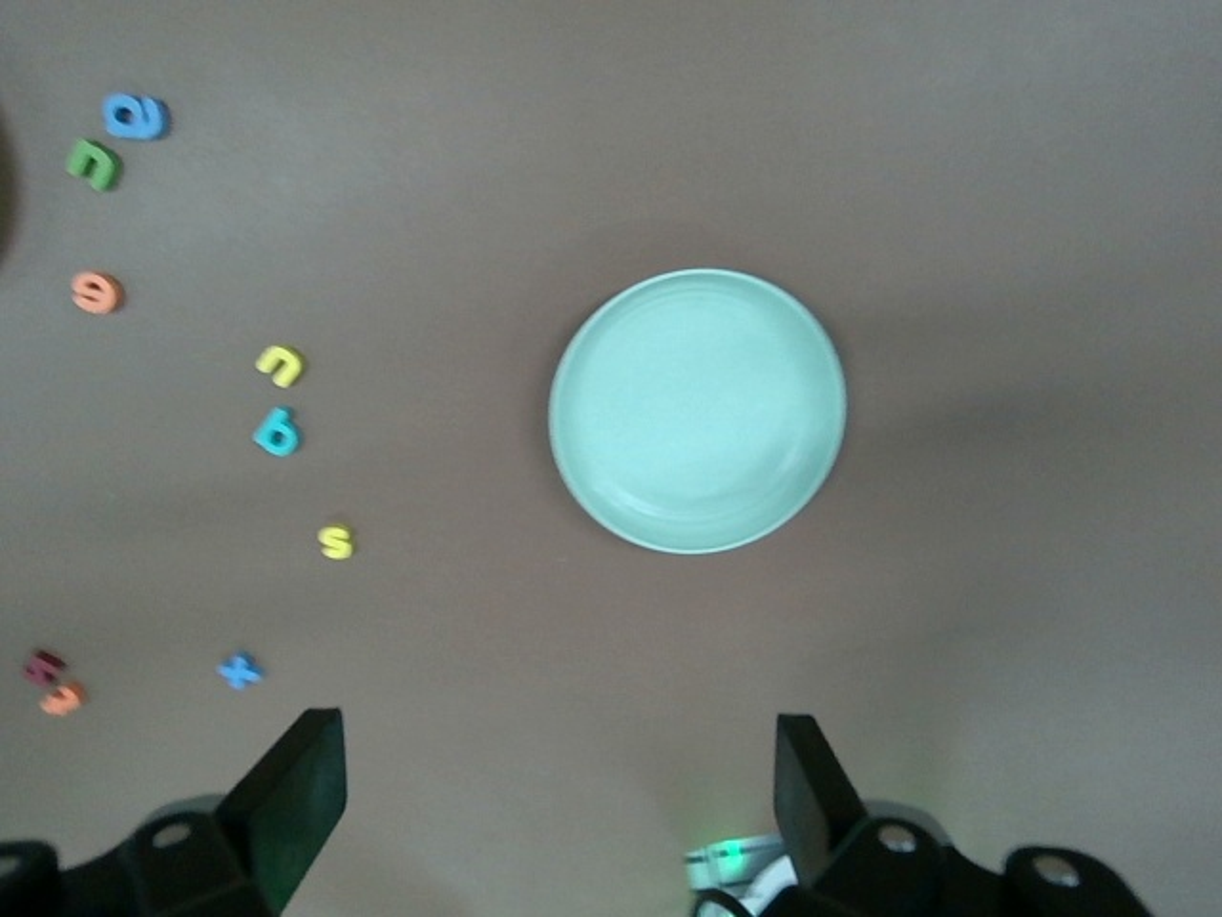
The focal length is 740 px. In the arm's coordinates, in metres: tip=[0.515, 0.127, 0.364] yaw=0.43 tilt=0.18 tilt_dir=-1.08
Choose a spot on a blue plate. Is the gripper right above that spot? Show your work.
Blue plate: pixel (697, 419)
Spot straight below the gripper: (587, 397)
Gap right in the image ≈ 0.077 m
Gap up in the image ≈ -0.019 m
Image right, in the arm's axes = (cos(yaw), sin(yaw)) = (cos(0.43), sin(0.43)) = (0.909, 0.417)
Image up, in the arm's axes = (-sin(yaw), cos(yaw)) = (-0.417, 0.909)
Move = gap right × image right + gap up × image up = 0.077 × (0.909, 0.417) + (-0.019) × (-0.417, 0.909) = (0.078, 0.015) m
Target = tip + move = (0.515, 0.127) + (0.078, 0.015) = (0.593, 0.142) m
Length of the move = √(0.078² + 0.015²) = 0.079 m
Lined up (within 0.02 m)? 0.079 ≥ 0.02, so no
